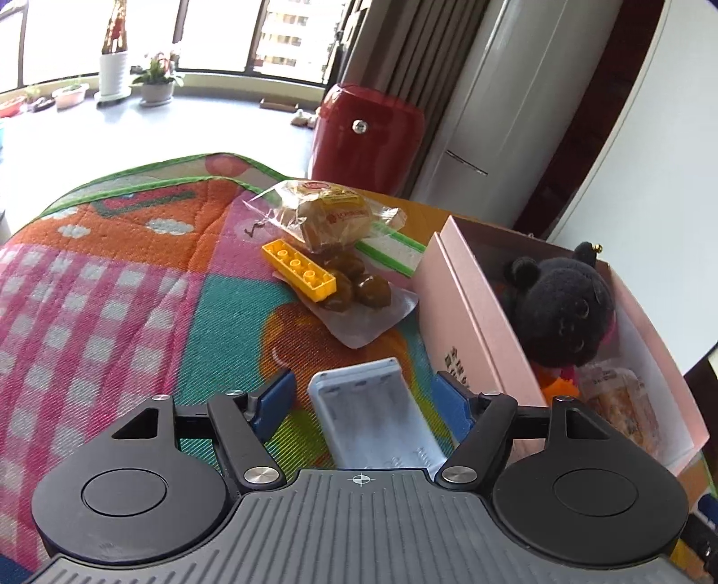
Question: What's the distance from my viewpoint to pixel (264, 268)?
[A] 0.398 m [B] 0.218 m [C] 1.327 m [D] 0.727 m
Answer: [B] 0.218 m

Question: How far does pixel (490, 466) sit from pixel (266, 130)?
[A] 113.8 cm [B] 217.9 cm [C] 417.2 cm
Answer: [B] 217.9 cm

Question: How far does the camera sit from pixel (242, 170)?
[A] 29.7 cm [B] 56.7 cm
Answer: [A] 29.7 cm

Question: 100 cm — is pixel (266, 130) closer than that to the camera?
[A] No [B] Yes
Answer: [A] No

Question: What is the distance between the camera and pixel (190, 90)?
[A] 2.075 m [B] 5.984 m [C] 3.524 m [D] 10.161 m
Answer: [A] 2.075 m

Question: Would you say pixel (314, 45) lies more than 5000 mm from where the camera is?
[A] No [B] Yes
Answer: [A] No

